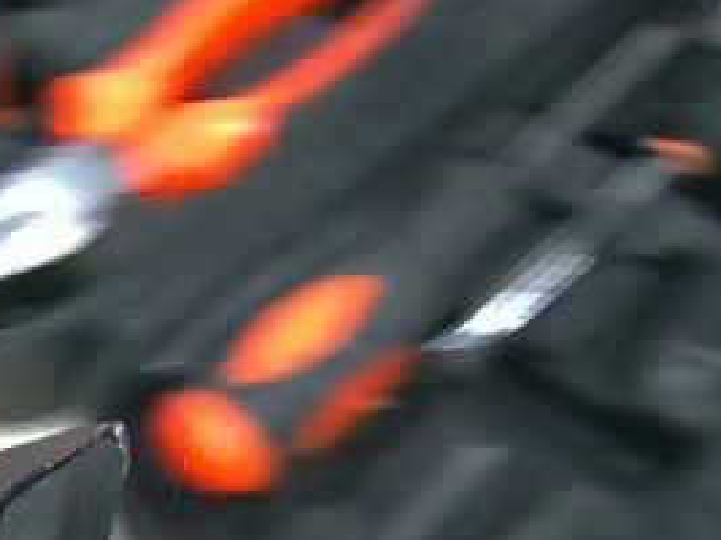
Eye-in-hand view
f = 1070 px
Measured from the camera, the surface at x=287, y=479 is 18.1 centimetres away.
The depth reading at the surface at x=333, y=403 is 18.9 centimetres.
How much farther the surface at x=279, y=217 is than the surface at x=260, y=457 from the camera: 3.2 centimetres.
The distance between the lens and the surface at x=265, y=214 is 21.4 centimetres.
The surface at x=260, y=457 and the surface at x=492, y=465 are 4.0 centimetres apart.
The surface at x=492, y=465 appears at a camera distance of 18.4 centimetres.
